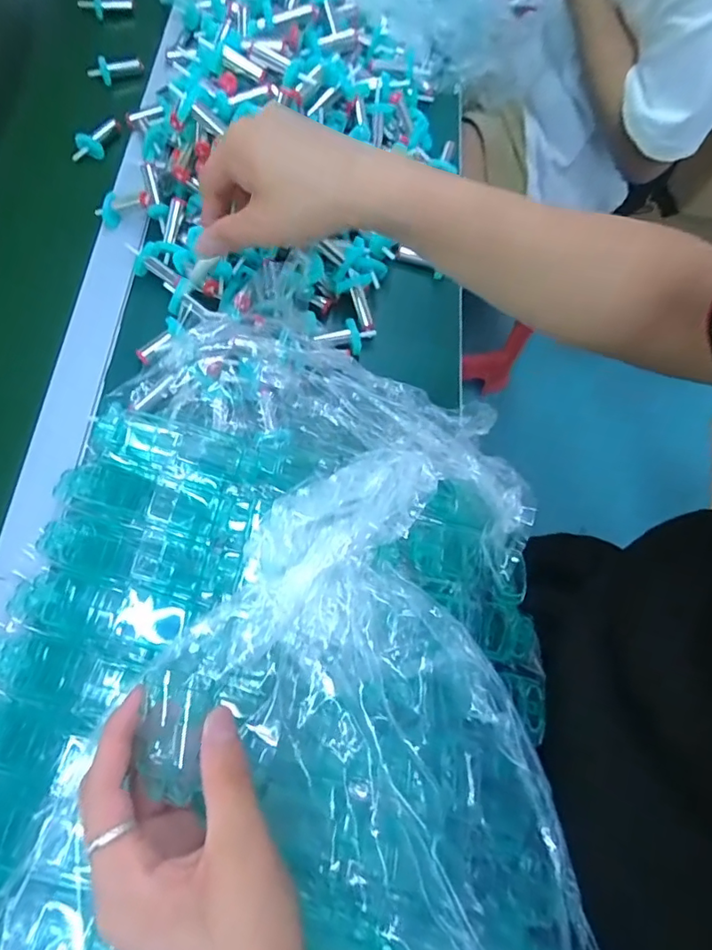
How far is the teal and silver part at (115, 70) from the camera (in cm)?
55.3
